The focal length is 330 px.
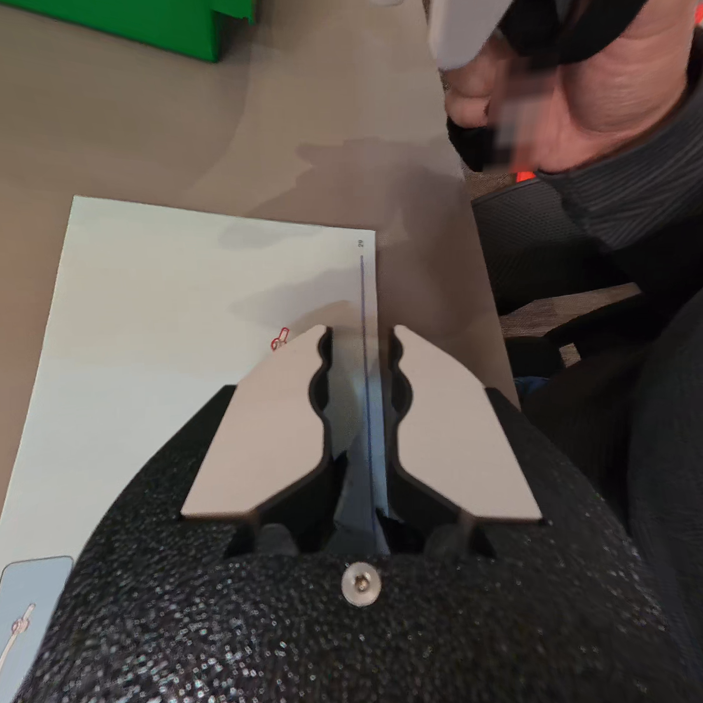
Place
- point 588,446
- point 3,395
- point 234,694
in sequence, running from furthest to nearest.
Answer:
point 588,446, point 3,395, point 234,694

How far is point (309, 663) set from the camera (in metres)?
0.042

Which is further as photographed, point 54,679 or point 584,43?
point 584,43

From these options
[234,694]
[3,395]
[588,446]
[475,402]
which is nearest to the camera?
[234,694]

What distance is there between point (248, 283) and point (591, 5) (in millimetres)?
139

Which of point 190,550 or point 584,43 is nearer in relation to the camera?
point 190,550

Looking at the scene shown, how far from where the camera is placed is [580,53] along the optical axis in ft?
0.334

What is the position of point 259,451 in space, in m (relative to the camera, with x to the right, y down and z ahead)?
(-0.021, 0.023, 0.075)

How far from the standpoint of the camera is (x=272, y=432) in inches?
3.15

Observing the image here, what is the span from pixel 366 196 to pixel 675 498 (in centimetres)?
19.2

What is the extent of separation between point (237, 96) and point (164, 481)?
0.612 feet

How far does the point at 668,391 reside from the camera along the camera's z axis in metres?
0.150

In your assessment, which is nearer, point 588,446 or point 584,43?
point 584,43

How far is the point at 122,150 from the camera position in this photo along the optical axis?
0.147 metres

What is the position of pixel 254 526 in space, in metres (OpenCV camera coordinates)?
(-0.018, 0.033, 0.063)

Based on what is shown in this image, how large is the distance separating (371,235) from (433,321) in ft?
0.175

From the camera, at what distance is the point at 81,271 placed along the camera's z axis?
13.1 centimetres

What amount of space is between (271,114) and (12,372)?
6.29 inches

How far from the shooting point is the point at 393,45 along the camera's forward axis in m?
0.209

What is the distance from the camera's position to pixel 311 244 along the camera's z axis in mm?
159

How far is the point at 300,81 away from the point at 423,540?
0.236 meters

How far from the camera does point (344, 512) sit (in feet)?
0.429

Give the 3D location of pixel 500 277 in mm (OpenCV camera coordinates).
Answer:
(106, -52, 233)
